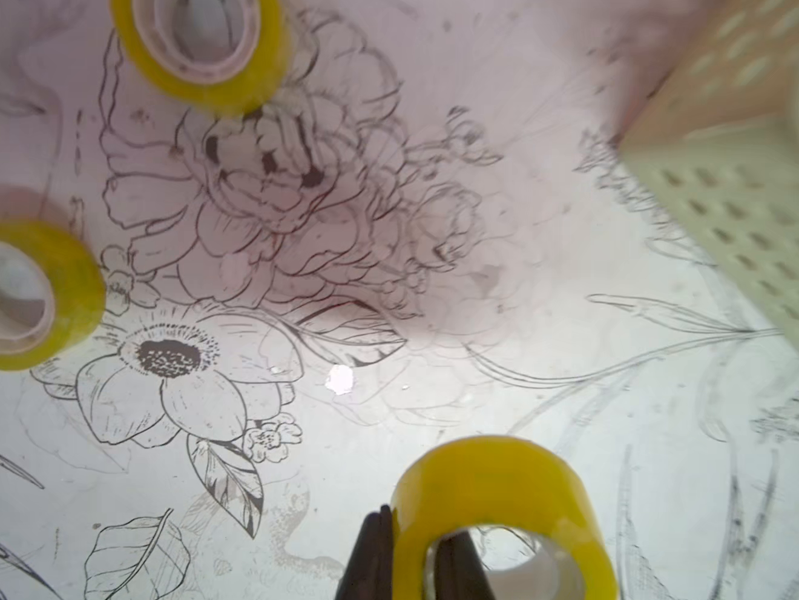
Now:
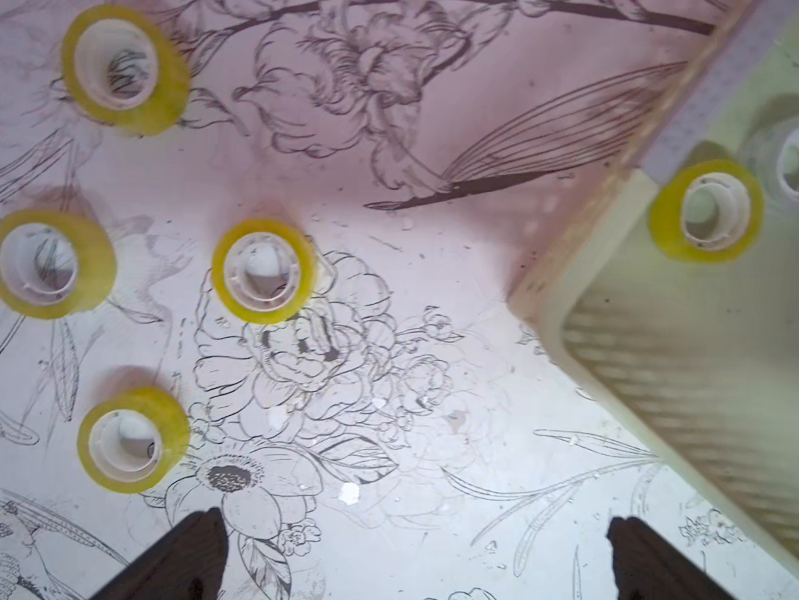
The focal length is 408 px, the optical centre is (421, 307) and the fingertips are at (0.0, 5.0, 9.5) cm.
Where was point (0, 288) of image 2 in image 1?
out of view
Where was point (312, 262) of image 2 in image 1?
[281, 22]
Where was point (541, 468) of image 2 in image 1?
[594, 346]
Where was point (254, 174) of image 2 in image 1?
out of view
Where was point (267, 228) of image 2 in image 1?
out of view
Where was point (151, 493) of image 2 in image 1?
[53, 378]
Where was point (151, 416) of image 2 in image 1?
[32, 253]
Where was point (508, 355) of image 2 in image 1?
[562, 187]
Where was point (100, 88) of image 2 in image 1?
out of view
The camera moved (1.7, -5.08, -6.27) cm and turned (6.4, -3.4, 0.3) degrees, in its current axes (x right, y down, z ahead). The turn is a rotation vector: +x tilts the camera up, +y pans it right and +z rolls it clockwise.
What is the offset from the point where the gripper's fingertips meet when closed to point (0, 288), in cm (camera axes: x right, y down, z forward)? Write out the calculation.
Same point in image 1: out of view, so can't triangulate
Depth by eye: about 18.8 cm
Right of the camera = (x - centre x) * depth / focal length = (0 - 421) * 18.8 / 408 = -19.4 cm
Down from the camera = (y - centre y) * depth / focal length = (288 - 307) * 18.8 / 408 = -0.9 cm
Offset = (right, down, depth) - fingertips = (-19.4, -0.9, 18.8) - (0.0, 5.0, 9.5) = (-19.4, -5.9, 9.3) cm
If I closed now, would that point be between the fingertips? no
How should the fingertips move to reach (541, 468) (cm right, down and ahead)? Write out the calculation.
Same point in image 1: (594, 346)
Lens distortion: small
Without the rotation = (594, 346) rotated by (-6.4, 3.4, -0.3) degrees = (627, 393)
Shift in x = 627 - 541 = 86 px
Pixels from centre = 627 - 421 = 206 px
Depth = (focal length * move right - pixels from centre * move ahead) / shift = (408 * 1.7 - 206 * (-6.27)) / 86 = (693.6 - (-1291.62)) / 86 = 1985.22 / 86 = 23.1 cm
Right of the camera: about 6.8 cm
Down from the camera: about 8.5 cm
Offset = (right, down, depth) - fingertips = (6.8, 8.5, 23.1) - (0.0, 5.0, 9.5) = (6.8, 3.5, 13.6) cm
If I closed now, would that point be between the fingertips? no
